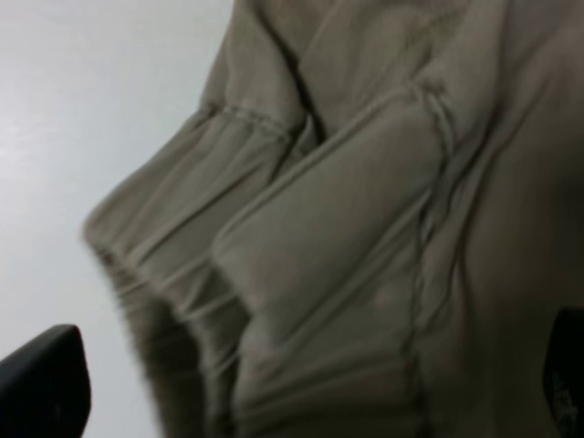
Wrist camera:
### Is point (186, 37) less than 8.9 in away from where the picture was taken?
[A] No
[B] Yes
[B]

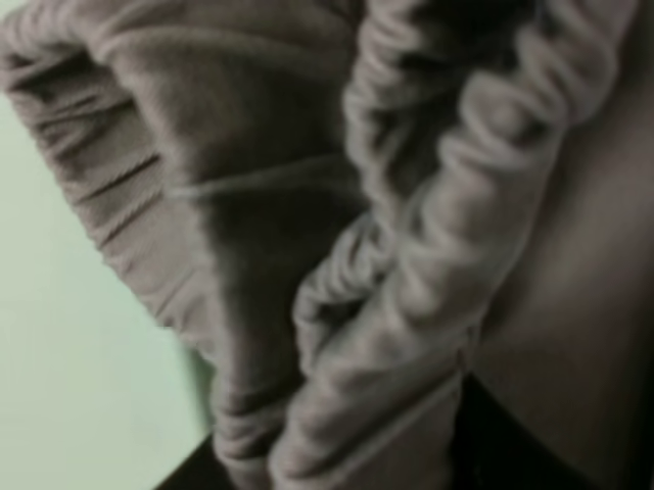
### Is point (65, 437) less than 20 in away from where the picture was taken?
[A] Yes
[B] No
[A]

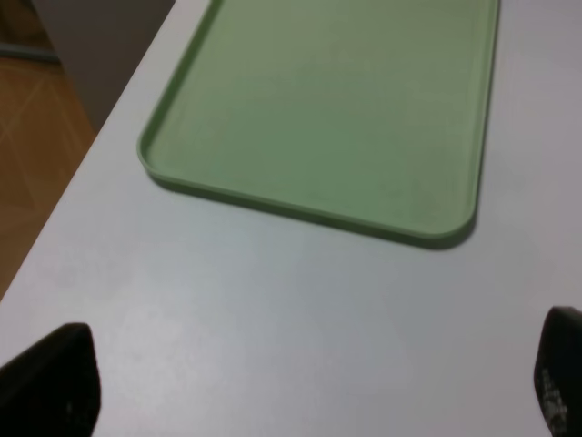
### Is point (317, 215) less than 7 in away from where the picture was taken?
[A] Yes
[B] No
[B]

